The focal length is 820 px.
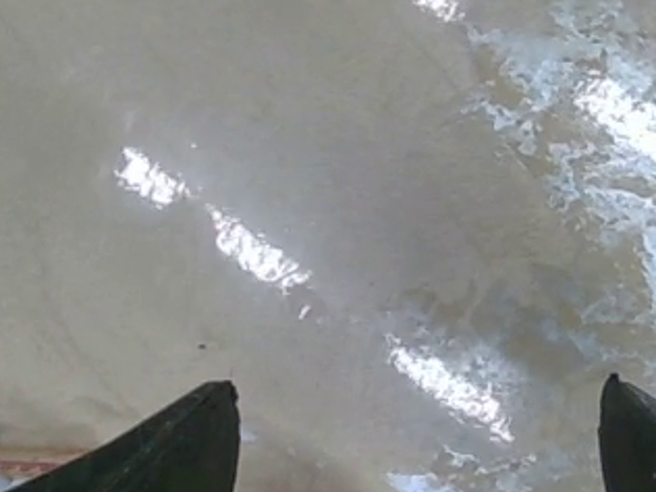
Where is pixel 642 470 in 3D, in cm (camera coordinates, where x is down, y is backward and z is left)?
(3.3, -11.2, -4.6)

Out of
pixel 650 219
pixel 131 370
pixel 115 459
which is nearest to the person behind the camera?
pixel 115 459

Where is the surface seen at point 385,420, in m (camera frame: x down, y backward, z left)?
(0.056, -0.258, -0.018)

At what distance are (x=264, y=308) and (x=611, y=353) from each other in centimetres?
10.9

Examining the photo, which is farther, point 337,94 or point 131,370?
point 131,370

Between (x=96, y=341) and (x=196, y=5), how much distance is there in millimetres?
114

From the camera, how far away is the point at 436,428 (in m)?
0.253

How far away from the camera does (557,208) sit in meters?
0.238

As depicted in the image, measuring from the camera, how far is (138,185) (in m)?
0.274

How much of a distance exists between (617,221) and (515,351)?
5.0 centimetres

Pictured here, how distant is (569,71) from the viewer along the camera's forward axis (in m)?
0.234

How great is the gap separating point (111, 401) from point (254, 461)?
2.11 inches

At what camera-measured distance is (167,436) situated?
11.5 centimetres

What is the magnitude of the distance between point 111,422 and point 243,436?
0.048m

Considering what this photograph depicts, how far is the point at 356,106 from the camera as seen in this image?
0.252 m

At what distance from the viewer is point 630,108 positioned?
0.230m

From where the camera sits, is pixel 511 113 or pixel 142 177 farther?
pixel 142 177

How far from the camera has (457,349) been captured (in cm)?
24.9

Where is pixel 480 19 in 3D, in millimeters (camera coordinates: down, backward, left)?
(-66, -239, -45)

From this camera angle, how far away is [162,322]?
0.904 ft

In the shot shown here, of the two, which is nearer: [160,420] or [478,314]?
[160,420]

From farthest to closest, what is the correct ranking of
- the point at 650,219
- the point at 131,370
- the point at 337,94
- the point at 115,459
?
1. the point at 131,370
2. the point at 337,94
3. the point at 650,219
4. the point at 115,459

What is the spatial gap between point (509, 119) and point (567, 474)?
11.0 centimetres
